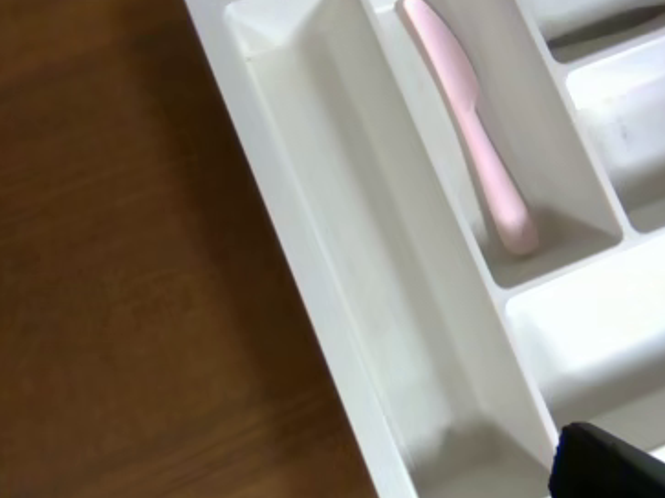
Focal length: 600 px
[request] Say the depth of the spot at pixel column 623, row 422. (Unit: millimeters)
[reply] About 347 millimeters.
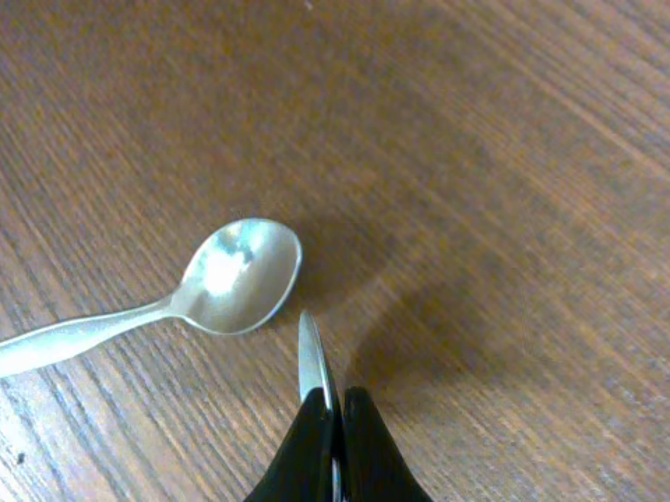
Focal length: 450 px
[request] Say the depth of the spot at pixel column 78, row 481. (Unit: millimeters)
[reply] About 117 millimeters.
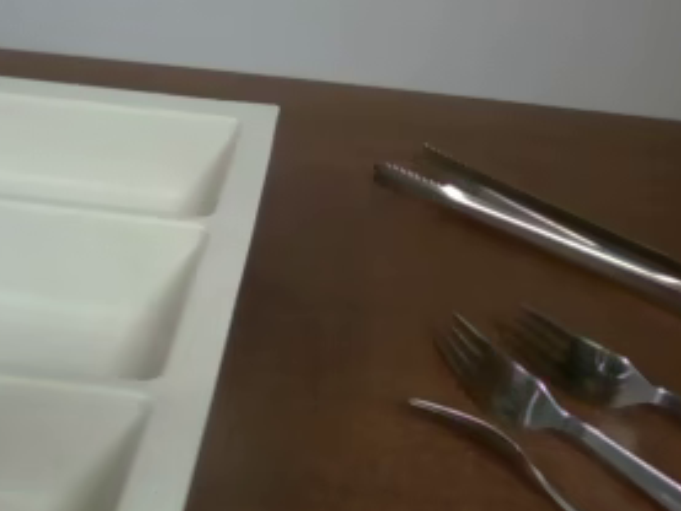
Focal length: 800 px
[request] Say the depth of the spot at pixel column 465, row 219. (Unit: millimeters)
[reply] About 462 millimeters.
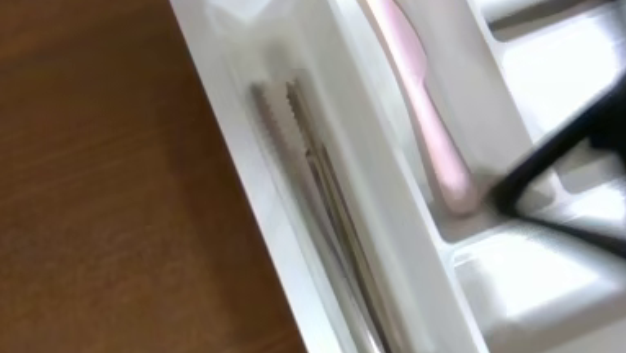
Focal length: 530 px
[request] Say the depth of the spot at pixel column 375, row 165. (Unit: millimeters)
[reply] About 346 millimeters.
